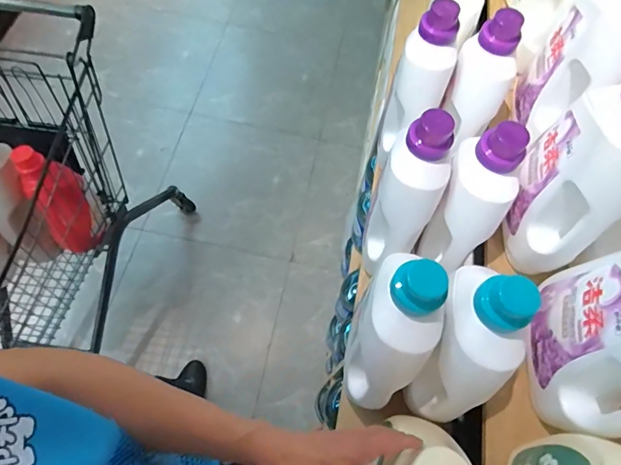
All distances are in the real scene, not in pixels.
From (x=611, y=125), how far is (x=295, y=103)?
1.563 m

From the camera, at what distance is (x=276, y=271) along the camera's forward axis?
62.31 inches

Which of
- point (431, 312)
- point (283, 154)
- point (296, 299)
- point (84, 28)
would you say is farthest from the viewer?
point (283, 154)

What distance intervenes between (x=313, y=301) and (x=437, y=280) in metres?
1.069

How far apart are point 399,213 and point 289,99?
1.436m

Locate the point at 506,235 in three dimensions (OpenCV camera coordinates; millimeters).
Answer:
(334, 5, 692)

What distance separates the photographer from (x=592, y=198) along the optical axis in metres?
0.529

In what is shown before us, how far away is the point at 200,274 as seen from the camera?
1577 millimetres

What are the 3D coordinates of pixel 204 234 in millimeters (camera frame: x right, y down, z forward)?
(-433, 8, 1656)

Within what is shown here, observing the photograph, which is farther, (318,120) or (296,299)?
(318,120)

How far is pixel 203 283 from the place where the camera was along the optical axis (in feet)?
5.142

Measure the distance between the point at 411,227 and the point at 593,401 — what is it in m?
0.325

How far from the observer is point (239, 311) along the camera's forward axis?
60.39 inches

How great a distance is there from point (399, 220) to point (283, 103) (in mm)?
1427

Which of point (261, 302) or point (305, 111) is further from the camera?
point (305, 111)

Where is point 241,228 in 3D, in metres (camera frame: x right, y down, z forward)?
(-0.283, -0.016, 1.657)

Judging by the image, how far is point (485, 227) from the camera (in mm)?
630

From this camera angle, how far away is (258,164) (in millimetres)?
1796

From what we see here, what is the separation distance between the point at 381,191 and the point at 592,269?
1.034 feet

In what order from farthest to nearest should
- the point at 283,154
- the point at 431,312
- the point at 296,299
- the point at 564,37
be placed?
the point at 283,154, the point at 296,299, the point at 564,37, the point at 431,312

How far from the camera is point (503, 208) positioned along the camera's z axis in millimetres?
612

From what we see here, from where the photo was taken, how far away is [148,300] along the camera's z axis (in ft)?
5.027
